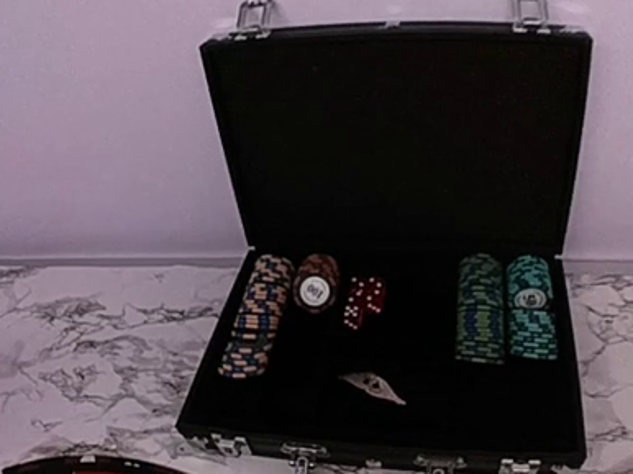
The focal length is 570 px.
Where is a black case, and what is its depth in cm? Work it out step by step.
Location: (402, 150)
Opposite edges: (380, 465), (387, 25)
Span in pixels = √((387 − 380)² + (465 − 25)²) = 440 px
Actual span ≈ 31.7 cm
Depth = focal length × actual span / span in pixels = 570 × 31.7 / 440 = 41.1 cm
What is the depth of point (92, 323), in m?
0.549
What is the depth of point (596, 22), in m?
0.379
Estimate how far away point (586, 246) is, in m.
0.529
